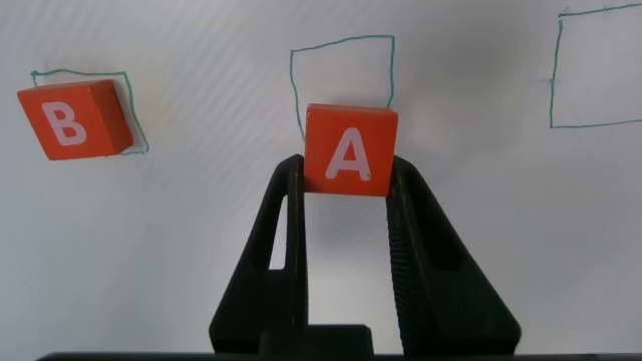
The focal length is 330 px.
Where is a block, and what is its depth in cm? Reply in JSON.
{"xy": [351, 131], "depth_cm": 10.7}
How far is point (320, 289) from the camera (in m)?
0.186
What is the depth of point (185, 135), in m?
0.147
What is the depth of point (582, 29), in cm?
12.8
